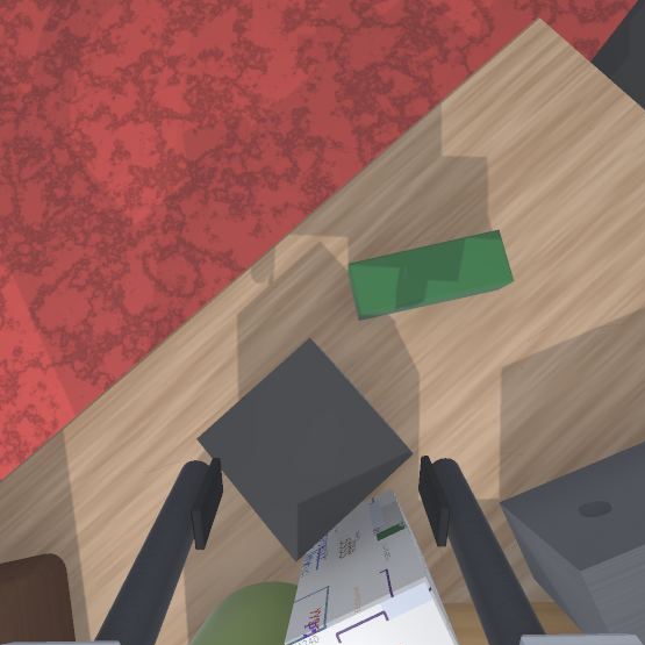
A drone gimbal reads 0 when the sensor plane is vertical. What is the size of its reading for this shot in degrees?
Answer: 82
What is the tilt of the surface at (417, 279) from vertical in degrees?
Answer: 90
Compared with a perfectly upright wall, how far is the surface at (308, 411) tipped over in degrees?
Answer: 90
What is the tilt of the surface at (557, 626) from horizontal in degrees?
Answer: 90
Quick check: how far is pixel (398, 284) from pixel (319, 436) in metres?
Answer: 0.08
